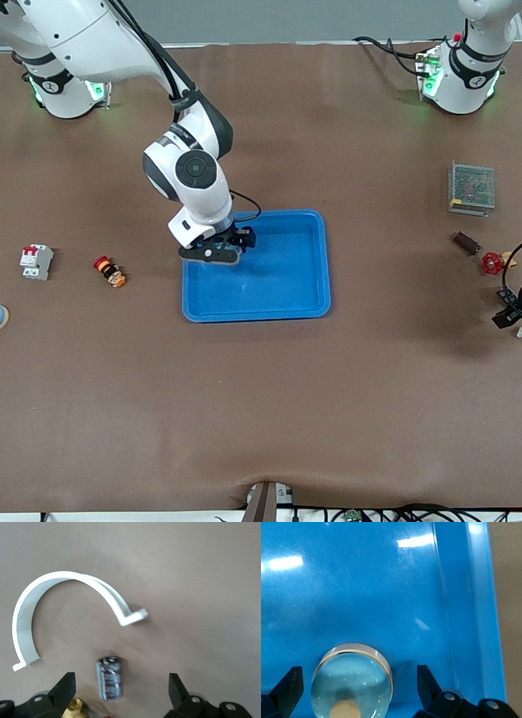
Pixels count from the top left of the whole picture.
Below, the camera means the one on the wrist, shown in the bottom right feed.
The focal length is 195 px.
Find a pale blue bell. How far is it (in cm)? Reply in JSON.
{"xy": [351, 688], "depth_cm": 13.2}
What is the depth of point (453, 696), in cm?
10.3
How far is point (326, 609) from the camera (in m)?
0.157
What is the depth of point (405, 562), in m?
0.151
